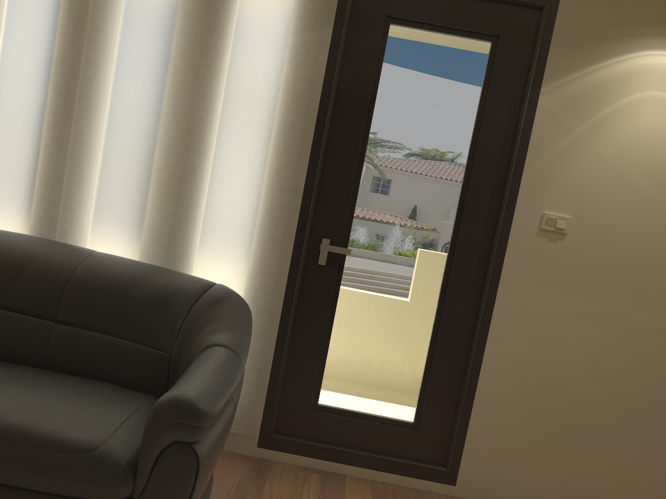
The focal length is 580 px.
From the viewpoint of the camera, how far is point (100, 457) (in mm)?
1831

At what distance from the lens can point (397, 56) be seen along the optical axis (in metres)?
2.77

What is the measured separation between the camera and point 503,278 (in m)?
2.78

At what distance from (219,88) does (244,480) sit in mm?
1832

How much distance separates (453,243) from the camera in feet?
9.23

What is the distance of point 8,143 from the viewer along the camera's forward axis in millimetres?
2793

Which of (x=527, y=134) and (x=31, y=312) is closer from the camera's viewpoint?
(x=31, y=312)

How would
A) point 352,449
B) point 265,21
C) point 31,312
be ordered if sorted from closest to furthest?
point 31,312
point 265,21
point 352,449

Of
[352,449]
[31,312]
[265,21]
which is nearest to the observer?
[31,312]

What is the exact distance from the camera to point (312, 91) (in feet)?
8.92

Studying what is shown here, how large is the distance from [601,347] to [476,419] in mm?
697

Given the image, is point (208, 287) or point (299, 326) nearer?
point (208, 287)

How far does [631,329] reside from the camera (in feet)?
9.11

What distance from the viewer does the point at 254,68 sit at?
272 centimetres

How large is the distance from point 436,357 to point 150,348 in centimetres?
135

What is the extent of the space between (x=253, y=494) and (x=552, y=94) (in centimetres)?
228

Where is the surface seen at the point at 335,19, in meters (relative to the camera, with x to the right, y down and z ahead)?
(0.01, -1.08, 2.71)

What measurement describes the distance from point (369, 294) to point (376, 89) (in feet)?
3.28

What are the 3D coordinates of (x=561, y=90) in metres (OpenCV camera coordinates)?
(1.07, -0.74, 2.70)

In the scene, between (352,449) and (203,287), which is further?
(352,449)

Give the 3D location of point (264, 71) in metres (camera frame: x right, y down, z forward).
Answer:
(-0.32, -0.84, 2.72)

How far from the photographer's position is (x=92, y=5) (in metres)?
2.72

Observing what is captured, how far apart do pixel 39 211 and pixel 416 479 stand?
228cm
